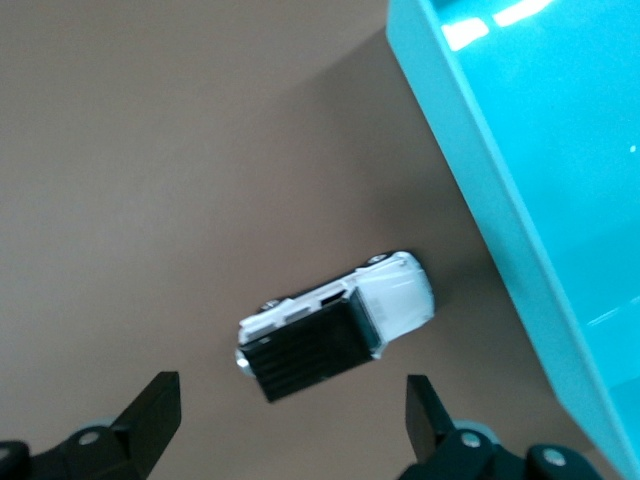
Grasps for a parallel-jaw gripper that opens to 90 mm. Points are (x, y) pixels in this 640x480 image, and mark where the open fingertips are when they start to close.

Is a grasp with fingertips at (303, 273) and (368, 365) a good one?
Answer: Yes

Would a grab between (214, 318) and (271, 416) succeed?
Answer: No

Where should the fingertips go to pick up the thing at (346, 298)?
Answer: [[305, 269], [363, 371]]

